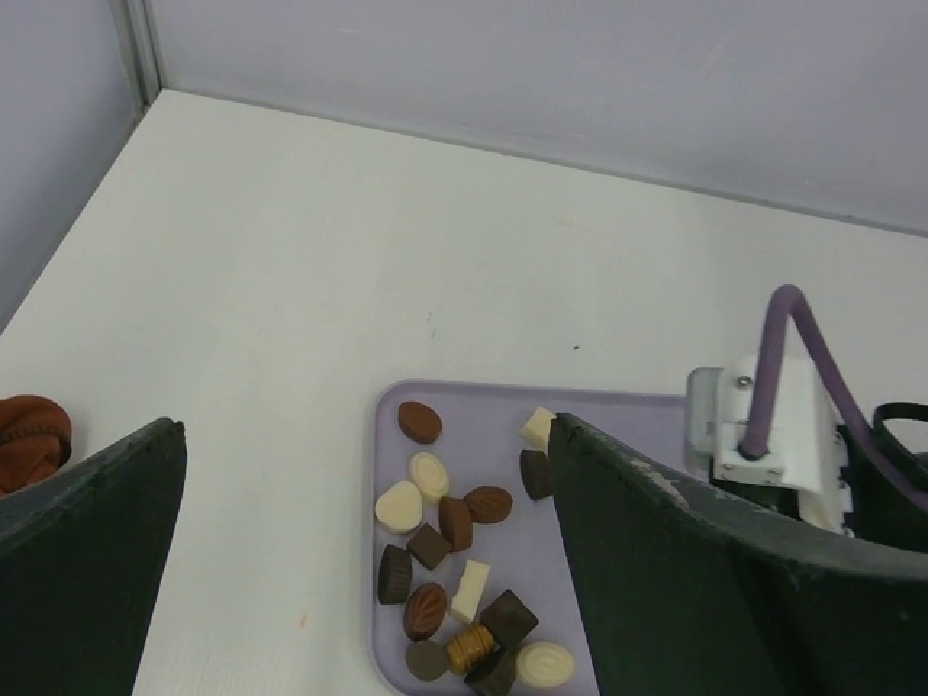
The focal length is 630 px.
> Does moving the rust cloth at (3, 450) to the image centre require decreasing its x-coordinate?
no
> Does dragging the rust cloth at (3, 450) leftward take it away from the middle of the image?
yes
